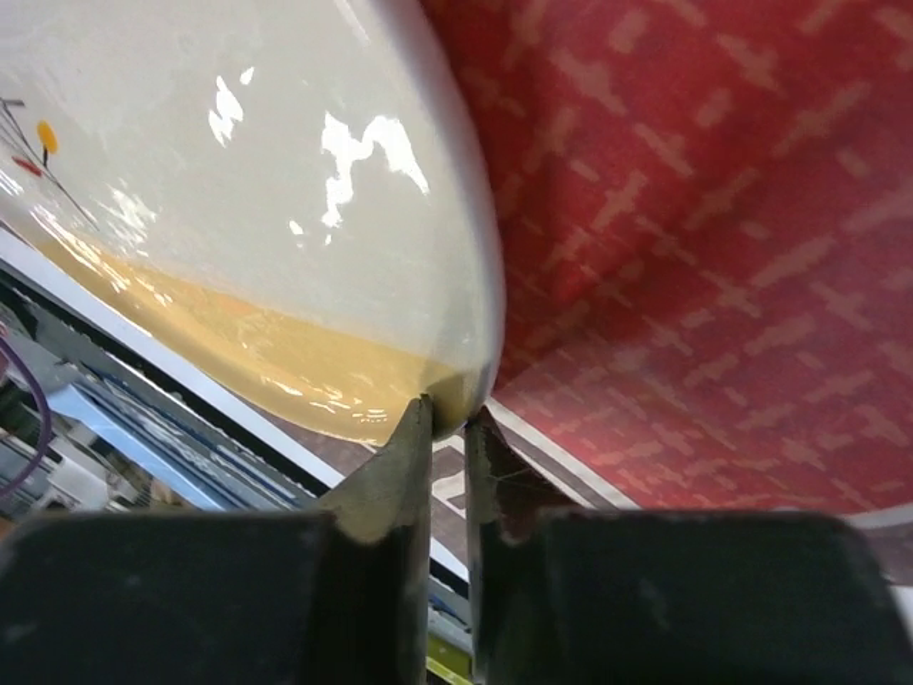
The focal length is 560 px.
The left/right gap between the gripper fingers and the plate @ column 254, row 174 measures 43 mm to the left.
The approach-axis offset between the TCP and the plate is 27 mm.
